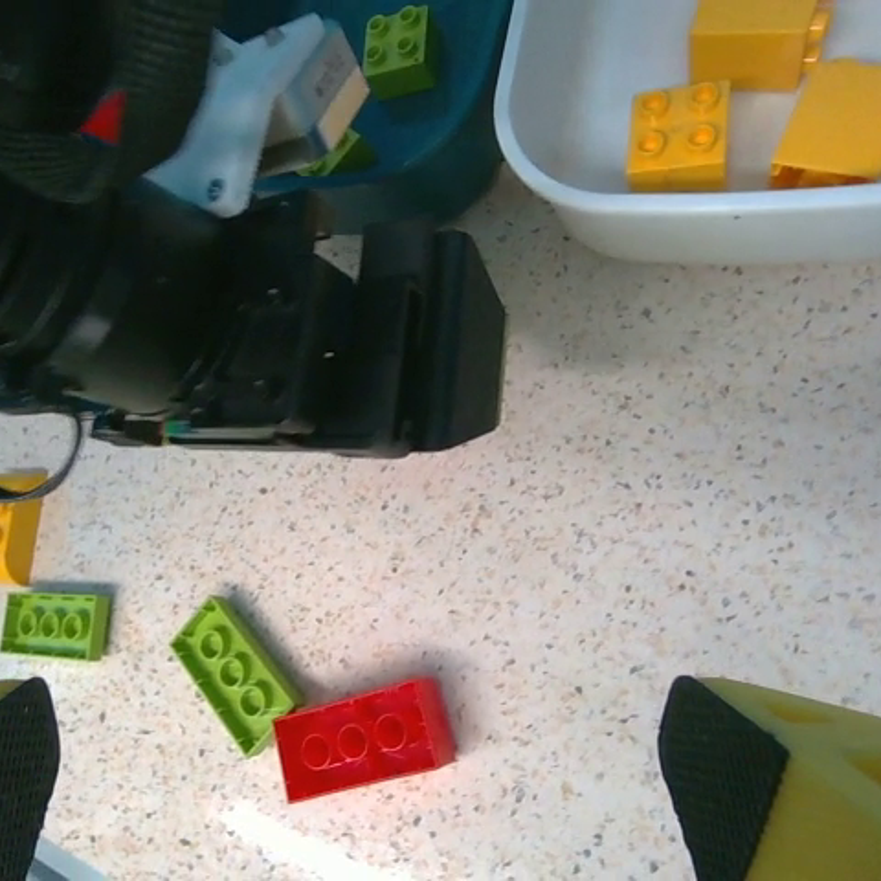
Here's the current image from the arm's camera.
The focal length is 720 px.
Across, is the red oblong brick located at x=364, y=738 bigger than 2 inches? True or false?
False
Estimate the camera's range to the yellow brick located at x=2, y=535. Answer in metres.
~0.382 metres
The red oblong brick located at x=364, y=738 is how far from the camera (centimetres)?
~26.5 centimetres
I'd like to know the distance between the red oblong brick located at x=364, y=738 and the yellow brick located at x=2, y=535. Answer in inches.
~9.1 inches
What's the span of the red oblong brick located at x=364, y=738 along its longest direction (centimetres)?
~6.8 centimetres
